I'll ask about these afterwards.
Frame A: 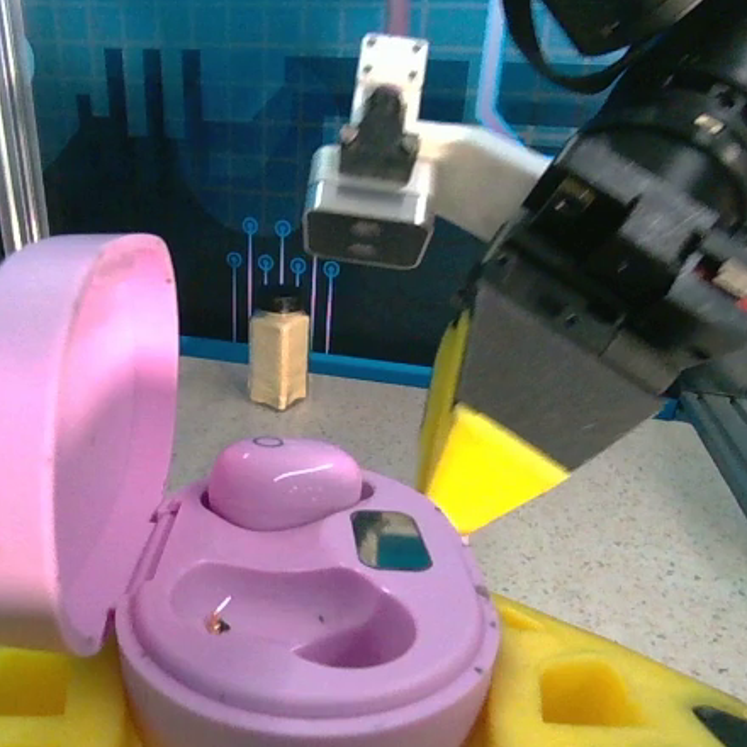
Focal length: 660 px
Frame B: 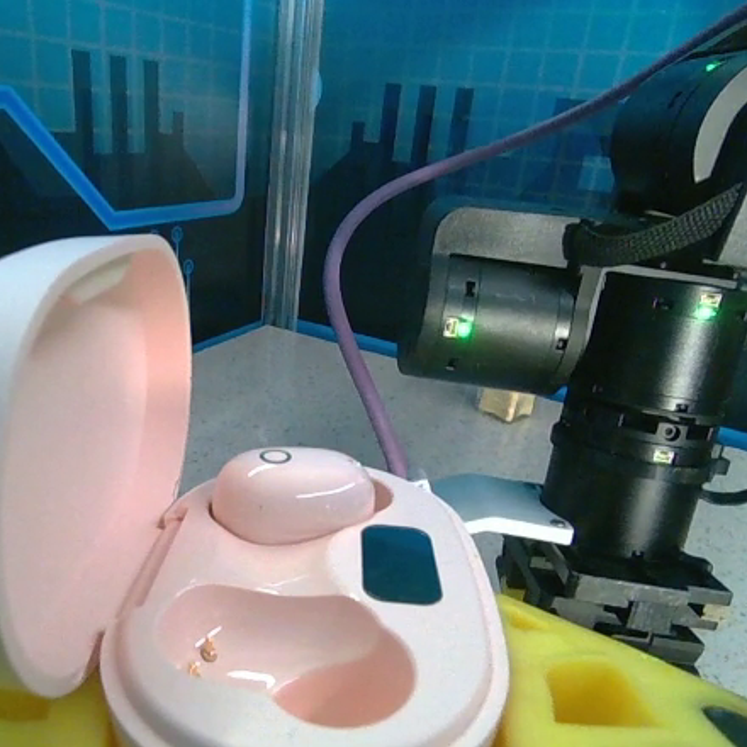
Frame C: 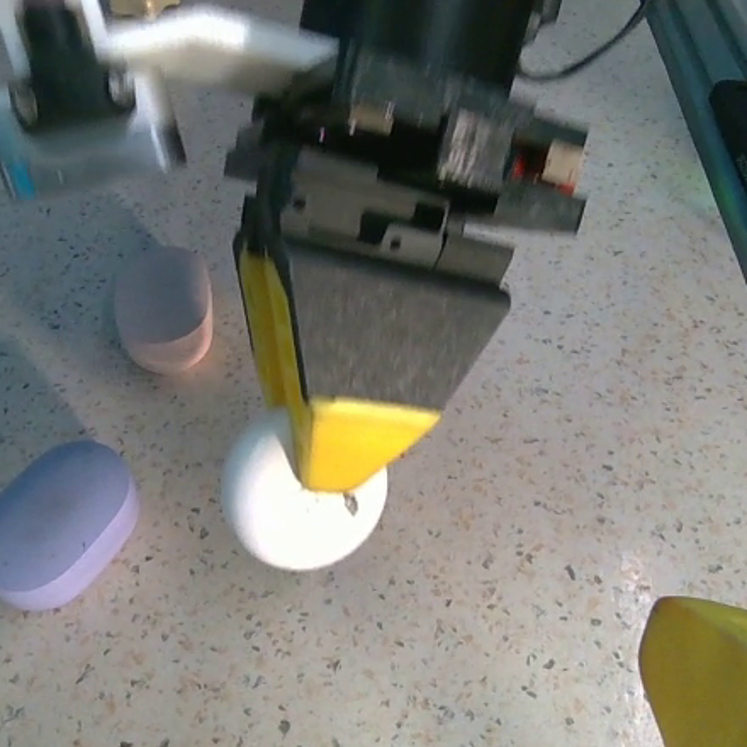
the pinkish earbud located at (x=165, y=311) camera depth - 27cm
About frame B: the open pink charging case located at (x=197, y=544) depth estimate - 8cm
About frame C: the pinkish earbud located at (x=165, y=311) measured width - 4cm
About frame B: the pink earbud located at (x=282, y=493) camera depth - 8cm
